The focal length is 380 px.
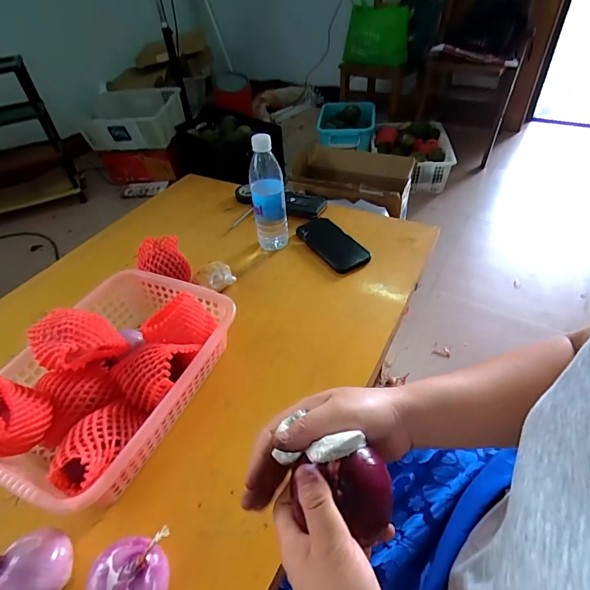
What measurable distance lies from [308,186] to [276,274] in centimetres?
60.5

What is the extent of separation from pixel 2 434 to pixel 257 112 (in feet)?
7.999

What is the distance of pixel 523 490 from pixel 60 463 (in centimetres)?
40.8

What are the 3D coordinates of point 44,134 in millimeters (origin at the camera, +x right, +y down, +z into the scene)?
(-1101, -704, 1683)

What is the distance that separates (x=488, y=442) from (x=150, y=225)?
733 millimetres

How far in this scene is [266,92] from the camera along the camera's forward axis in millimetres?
2587

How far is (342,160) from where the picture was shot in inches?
49.22

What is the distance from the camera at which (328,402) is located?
292 mm

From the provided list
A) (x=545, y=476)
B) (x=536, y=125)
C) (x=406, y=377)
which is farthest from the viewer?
(x=536, y=125)

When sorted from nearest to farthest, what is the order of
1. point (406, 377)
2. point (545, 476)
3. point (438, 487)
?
point (545, 476)
point (438, 487)
point (406, 377)

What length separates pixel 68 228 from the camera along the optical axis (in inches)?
66.26

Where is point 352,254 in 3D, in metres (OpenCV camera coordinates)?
(0.107, -0.075, 0.716)

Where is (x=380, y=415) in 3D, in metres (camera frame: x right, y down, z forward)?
(0.065, 0.092, 0.292)

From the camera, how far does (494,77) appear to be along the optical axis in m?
1.553

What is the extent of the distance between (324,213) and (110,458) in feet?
1.916

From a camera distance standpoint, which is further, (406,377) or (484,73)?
(484,73)

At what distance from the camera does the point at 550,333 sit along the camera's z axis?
1125 mm

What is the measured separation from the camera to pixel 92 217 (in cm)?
171.6

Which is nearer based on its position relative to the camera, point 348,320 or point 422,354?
point 348,320

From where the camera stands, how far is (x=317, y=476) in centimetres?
25.1

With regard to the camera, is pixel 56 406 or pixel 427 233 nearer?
pixel 56 406

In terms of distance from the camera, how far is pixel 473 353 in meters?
1.101

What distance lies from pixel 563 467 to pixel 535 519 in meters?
0.030
